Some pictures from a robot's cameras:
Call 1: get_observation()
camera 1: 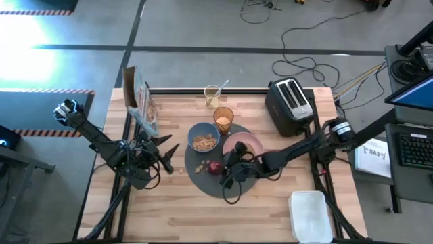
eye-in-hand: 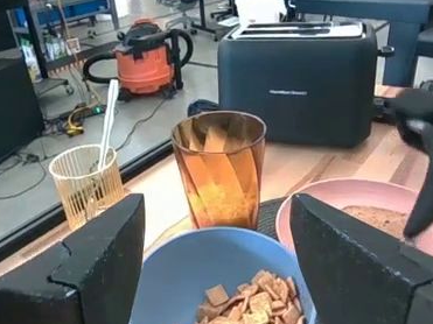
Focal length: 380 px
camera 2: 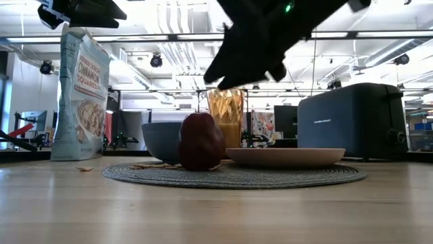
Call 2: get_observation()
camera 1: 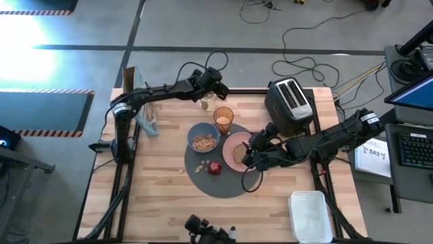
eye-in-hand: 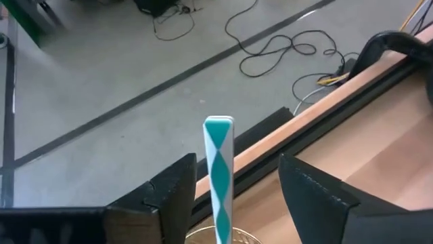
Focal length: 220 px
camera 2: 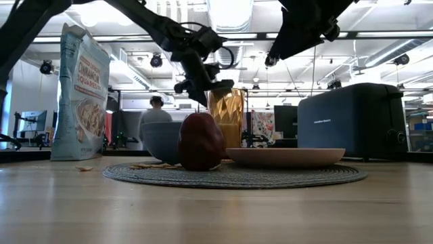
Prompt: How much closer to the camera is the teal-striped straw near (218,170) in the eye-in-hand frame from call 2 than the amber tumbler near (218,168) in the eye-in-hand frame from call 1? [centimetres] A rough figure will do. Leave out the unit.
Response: 23

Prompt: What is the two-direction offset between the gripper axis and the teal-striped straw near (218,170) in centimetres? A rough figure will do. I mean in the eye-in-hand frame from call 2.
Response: left 1, then down 1

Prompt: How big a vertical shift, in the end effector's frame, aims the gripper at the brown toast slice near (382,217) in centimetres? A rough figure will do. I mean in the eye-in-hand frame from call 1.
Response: down 18

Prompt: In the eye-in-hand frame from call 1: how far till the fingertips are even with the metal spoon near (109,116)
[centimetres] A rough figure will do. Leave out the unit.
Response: 36

